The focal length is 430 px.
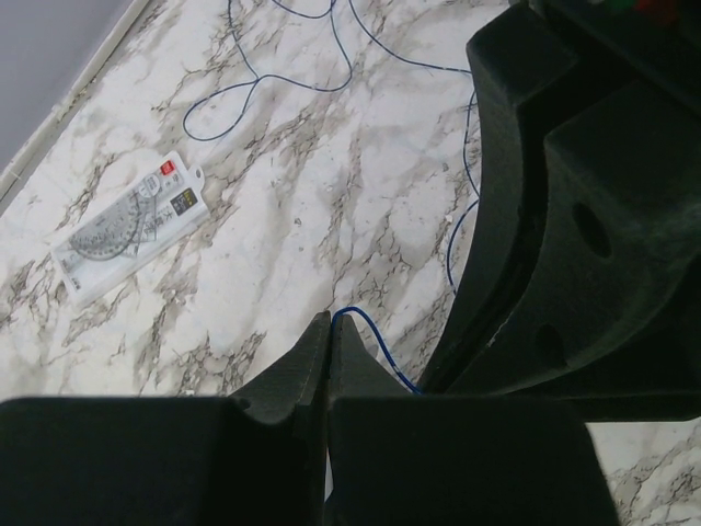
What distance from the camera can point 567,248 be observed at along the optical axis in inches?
2.46

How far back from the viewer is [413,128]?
1.236 feet

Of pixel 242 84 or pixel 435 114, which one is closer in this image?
pixel 435 114

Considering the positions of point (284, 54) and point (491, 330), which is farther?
point (284, 54)

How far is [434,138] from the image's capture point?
37.1 centimetres

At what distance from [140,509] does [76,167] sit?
52.9cm

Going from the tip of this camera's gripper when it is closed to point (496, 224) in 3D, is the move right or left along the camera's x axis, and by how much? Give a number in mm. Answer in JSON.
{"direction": "right", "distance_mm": 36}

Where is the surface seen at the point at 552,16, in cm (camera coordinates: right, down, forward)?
(2.9, -3.7, 6.3)

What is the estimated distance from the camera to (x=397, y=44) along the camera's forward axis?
390 mm

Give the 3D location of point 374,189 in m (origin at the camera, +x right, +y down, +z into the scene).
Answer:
(0.017, -0.070, 0.378)

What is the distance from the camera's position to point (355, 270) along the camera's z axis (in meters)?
0.373

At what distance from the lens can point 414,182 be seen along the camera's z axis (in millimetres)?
371

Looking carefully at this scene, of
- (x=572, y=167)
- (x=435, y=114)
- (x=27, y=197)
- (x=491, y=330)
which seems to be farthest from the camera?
(x=27, y=197)

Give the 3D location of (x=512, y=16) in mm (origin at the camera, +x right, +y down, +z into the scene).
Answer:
(24, -39, 65)

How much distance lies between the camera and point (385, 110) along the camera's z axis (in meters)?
0.385

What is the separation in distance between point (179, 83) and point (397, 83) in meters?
0.227

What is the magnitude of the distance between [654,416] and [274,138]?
1.214 ft

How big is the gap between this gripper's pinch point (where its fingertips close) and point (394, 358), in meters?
0.218

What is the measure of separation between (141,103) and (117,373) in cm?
27.7

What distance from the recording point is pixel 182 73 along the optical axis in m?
0.440

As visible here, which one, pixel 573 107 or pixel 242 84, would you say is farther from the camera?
pixel 242 84

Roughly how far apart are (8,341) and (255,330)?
0.284 m

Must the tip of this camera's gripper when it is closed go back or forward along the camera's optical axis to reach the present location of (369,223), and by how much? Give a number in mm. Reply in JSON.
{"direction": "forward", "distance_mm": 226}

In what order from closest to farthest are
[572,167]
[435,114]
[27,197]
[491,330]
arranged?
[572,167]
[491,330]
[435,114]
[27,197]

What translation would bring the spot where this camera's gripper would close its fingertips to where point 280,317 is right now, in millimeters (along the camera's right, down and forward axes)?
(-58, 25, 234)

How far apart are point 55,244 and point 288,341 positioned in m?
0.278

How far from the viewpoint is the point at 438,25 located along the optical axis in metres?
0.383
